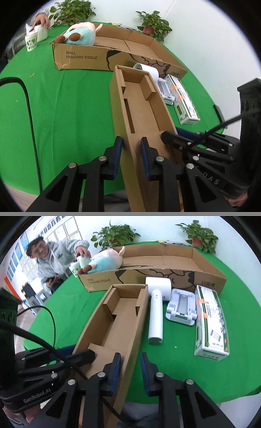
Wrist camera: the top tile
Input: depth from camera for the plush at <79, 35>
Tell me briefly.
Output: It's roughly 0.130 m from the lens.
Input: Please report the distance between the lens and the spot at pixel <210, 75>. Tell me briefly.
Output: About 0.527 m from the camera.
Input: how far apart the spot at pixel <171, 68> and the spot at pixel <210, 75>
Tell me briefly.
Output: approx 0.552 m
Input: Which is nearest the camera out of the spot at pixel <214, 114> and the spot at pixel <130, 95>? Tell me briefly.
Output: The spot at pixel <130, 95>, it seems.
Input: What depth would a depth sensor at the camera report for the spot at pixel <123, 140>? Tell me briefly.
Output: I'd say 0.119 m.
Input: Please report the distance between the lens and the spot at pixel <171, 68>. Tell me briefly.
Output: About 0.270 m from the camera.
